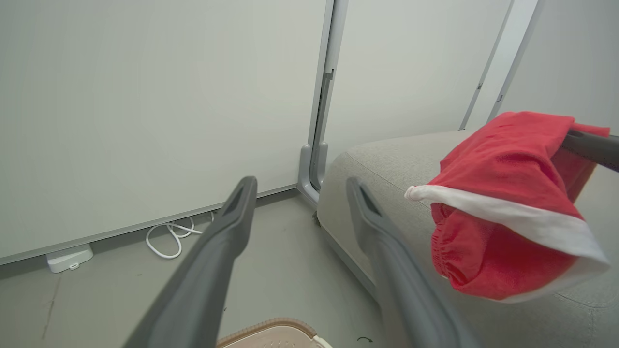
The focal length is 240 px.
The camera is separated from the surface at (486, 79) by 127.9 cm.
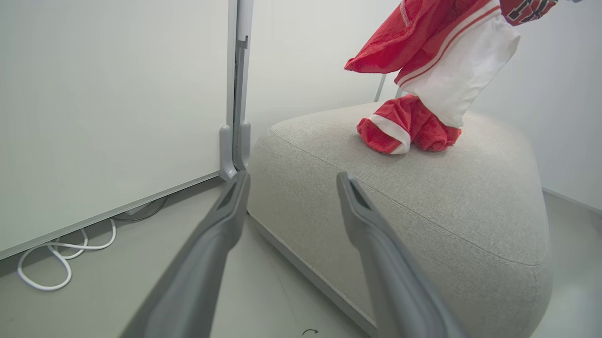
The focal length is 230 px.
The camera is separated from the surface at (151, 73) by 50.0 cm.
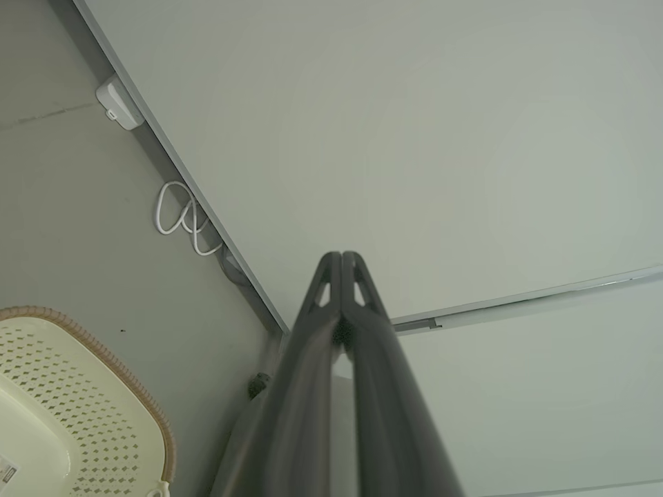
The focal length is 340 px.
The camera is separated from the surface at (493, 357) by 94.9 cm.
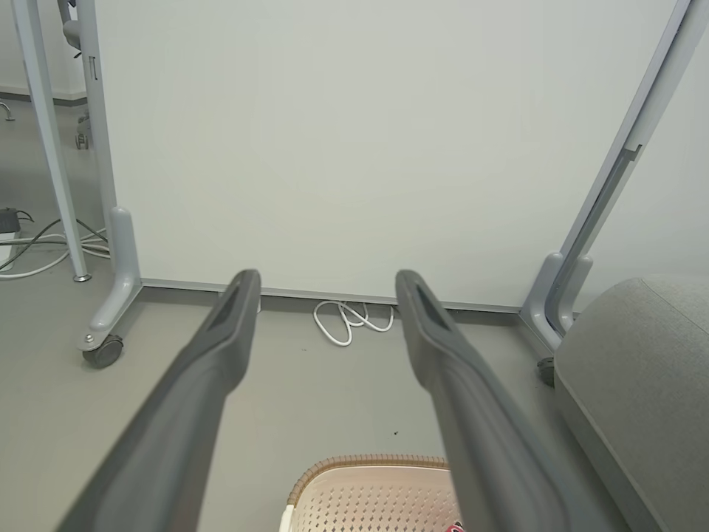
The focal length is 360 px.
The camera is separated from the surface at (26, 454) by 49.4 cm.
